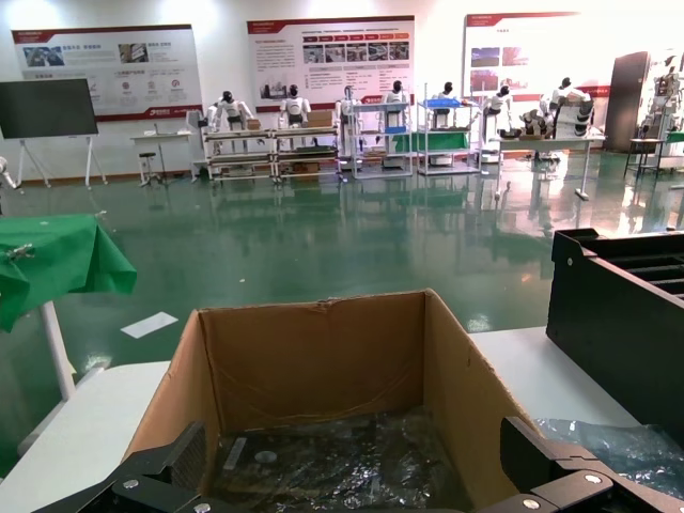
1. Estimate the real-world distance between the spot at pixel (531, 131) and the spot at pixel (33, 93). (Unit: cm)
Approx. 536.6 centimetres.
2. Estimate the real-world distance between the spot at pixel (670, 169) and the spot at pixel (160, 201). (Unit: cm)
Approx. 632.3 centimetres.
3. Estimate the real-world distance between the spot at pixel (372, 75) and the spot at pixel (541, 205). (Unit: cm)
Approx. 321.1 centimetres.
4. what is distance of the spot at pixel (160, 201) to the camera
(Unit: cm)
Approx. 509.9 centimetres.
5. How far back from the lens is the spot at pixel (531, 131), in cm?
Approx. 434.2 centimetres.
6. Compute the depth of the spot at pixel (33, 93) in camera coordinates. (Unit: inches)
Approx. 178.2 inches.
